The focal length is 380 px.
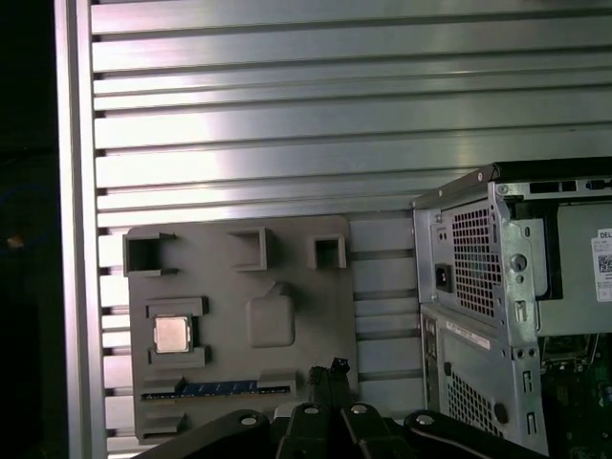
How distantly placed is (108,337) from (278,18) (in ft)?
1.205

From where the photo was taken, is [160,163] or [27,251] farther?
[27,251]

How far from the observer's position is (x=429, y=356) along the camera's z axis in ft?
1.139

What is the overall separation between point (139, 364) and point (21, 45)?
1426 millimetres

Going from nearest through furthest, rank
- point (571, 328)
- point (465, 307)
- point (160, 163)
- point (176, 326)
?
1. point (571, 328)
2. point (465, 307)
3. point (176, 326)
4. point (160, 163)

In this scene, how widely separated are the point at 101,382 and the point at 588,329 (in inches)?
16.16

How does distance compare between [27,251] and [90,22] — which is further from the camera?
[27,251]

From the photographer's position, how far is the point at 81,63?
15.19 inches

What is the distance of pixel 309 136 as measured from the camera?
0.384 metres

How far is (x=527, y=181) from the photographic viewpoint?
0.213m

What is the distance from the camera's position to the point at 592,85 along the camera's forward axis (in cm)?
38.8

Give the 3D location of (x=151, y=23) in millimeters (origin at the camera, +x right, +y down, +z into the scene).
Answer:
(-159, -219, 389)

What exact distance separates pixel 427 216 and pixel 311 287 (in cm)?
13.3

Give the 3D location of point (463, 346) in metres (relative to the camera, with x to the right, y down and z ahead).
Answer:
(0.114, 0.081, 0.272)

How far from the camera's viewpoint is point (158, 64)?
0.387 metres

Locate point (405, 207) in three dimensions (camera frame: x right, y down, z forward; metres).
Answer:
(0.102, -0.027, 0.381)

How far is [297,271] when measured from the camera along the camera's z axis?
37.3 centimetres

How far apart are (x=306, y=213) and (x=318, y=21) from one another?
7.86 inches

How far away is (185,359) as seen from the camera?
35.7 centimetres

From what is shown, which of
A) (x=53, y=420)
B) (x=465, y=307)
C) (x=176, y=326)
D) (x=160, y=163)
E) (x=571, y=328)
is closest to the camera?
(x=571, y=328)

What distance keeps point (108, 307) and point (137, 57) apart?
25.7 centimetres

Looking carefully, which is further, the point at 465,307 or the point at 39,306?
the point at 39,306

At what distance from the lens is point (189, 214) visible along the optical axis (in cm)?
38.2
